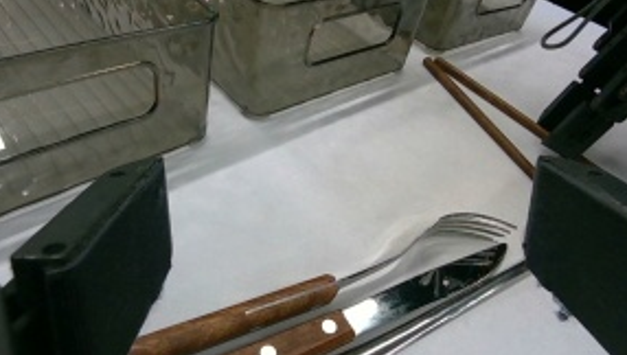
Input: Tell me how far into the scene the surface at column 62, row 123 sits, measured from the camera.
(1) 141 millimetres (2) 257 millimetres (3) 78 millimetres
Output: (2) 257 millimetres
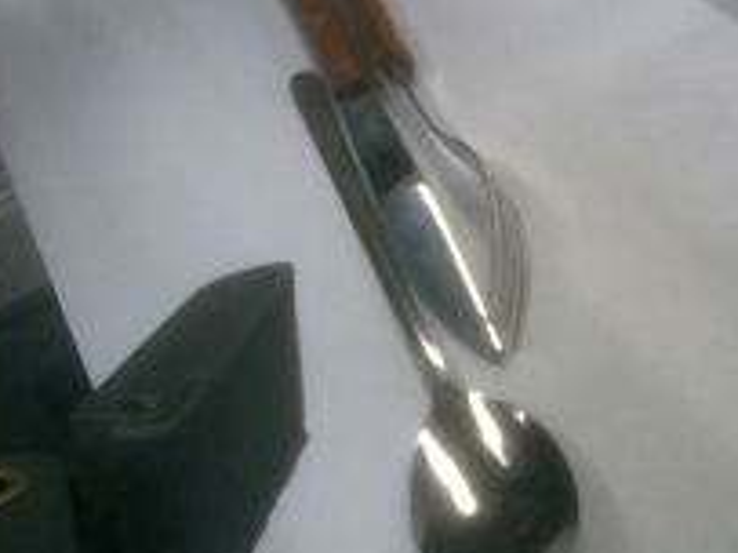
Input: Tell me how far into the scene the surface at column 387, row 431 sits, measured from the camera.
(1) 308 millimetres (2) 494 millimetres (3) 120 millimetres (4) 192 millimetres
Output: (4) 192 millimetres
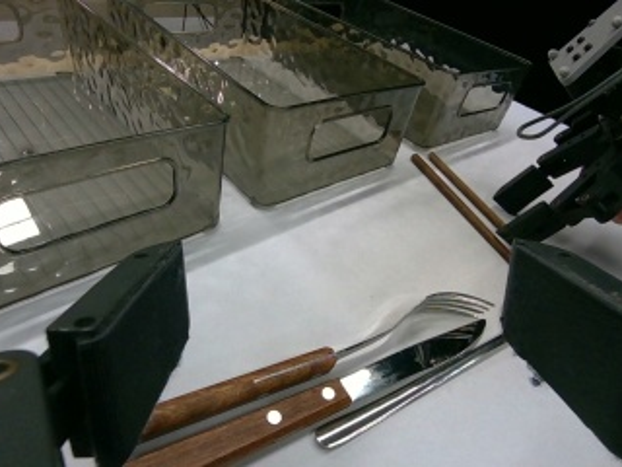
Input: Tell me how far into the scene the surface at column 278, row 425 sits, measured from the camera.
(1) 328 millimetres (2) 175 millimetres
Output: (2) 175 millimetres
